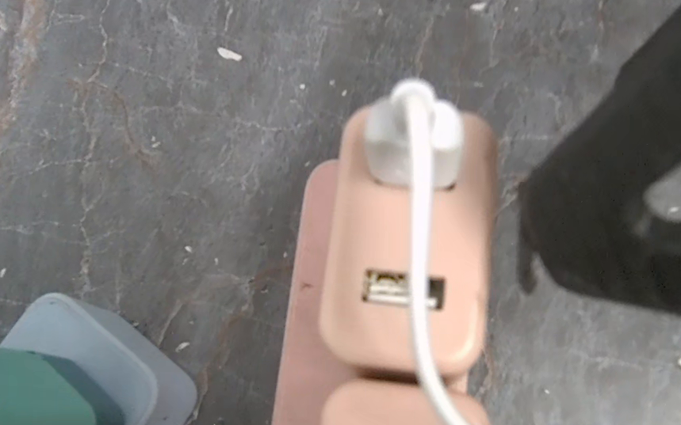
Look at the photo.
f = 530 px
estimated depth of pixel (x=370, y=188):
8.2cm
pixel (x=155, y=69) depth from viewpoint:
19.2cm
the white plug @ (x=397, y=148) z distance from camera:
7.5cm
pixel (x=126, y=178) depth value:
18.2cm
